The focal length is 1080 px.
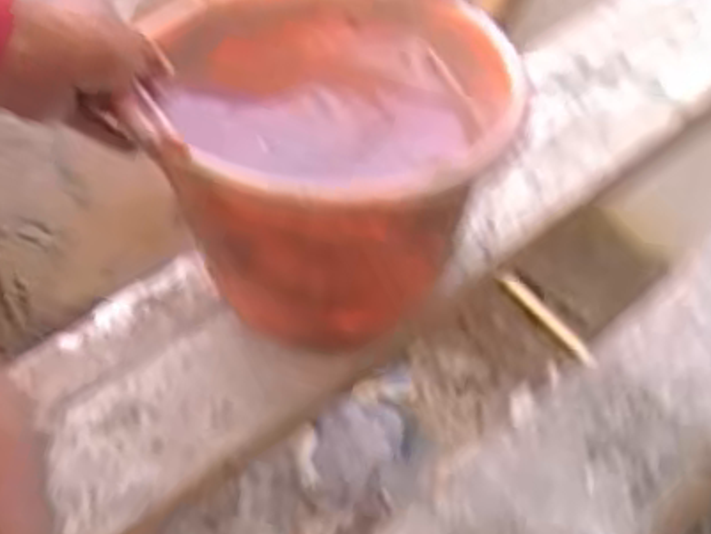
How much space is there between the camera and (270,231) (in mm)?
607

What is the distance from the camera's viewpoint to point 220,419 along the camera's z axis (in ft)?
2.13

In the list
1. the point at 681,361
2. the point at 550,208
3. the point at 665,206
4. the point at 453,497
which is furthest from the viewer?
the point at 665,206

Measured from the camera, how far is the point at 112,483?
1.992 ft

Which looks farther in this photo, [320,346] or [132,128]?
[320,346]

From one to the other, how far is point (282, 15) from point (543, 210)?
241 millimetres

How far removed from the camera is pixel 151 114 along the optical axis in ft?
1.95

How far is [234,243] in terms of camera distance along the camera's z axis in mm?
631

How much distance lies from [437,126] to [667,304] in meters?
0.20

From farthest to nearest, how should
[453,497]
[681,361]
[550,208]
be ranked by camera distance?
[550,208]
[681,361]
[453,497]

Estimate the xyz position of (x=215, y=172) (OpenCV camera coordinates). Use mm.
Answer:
(-75, -50, 571)

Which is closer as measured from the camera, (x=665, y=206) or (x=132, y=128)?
(x=132, y=128)

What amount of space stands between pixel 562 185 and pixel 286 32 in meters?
0.25

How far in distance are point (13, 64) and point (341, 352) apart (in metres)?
0.27

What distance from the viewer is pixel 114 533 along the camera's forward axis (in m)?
0.59

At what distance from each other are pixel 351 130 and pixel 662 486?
10.67 inches

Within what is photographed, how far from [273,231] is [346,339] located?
0.348 feet

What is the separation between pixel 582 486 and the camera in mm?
588

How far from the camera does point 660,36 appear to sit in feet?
3.20

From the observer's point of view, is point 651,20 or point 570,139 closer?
point 570,139

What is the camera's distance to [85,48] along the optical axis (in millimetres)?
580

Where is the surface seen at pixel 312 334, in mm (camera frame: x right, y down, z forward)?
(-27, 43, 679)

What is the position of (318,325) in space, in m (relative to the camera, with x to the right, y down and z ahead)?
(-0.023, 0.037, 0.671)
